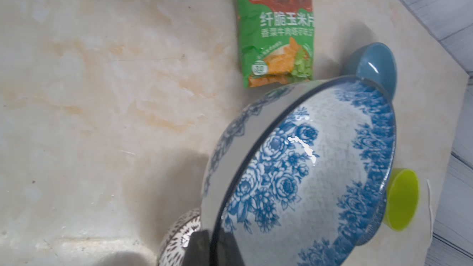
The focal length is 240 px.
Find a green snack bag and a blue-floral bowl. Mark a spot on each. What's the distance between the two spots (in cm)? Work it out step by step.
Green snack bag: pixel (276, 28), depth ≈ 30.1 cm
Blue-floral bowl: pixel (310, 183), depth ≈ 15.0 cm
Difference across the image ≈ 13.5 cm
Depth difference = 30.1 − 15.0 = 15.1 cm
Straight-line distance = √(difference across the image² + depth difference²) = √(13.5² + 15.1²) = 20.3 cm
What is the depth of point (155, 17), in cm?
27.5
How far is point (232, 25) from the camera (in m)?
0.321
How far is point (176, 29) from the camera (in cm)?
28.6
